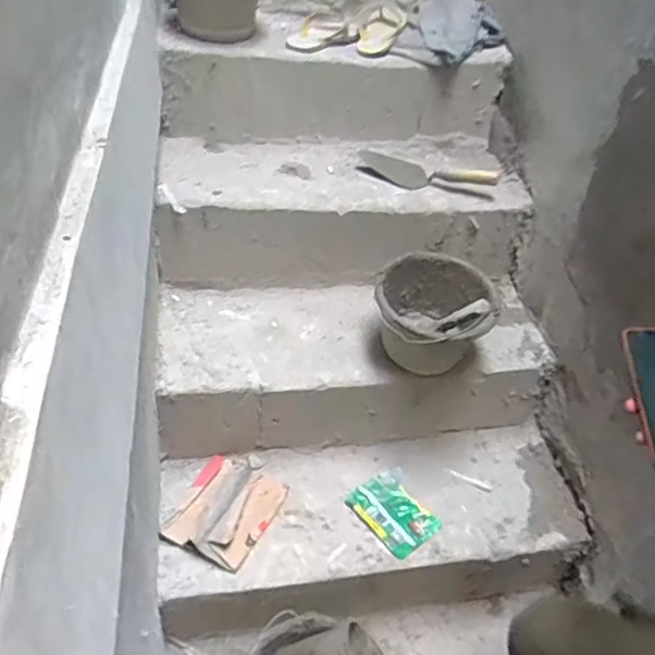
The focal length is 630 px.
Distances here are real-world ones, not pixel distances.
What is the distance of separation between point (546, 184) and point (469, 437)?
563 mm

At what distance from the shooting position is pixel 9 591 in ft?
0.912

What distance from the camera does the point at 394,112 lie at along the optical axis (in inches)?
58.35

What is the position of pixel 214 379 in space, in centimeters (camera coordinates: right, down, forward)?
(-21.1, 9.7, 118.7)

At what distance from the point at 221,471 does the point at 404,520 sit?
36.6 cm

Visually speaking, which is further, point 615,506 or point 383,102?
point 383,102

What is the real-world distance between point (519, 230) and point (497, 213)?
0.220 ft

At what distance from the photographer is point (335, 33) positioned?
146.8 centimetres

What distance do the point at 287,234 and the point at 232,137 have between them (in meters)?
0.388

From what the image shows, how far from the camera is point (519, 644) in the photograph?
908 millimetres

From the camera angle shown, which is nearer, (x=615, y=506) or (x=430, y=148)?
(x=615, y=506)

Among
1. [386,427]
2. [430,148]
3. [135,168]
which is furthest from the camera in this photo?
[430,148]

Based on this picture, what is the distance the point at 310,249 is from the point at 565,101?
57.2 cm

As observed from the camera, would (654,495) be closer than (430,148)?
Yes

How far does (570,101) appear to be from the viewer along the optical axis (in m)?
1.175

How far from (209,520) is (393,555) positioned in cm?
34.4

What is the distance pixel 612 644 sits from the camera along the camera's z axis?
0.841 metres

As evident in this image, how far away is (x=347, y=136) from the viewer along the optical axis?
4.971 ft

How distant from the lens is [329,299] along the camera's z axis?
1.404m

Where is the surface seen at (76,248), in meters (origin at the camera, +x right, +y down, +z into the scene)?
(-0.186, -0.058, 0.470)

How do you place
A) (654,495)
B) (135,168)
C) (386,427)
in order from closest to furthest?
(654,495) → (135,168) → (386,427)

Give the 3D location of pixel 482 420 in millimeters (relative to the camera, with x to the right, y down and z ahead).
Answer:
(343, 206, 1404)

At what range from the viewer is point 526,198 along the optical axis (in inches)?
54.81
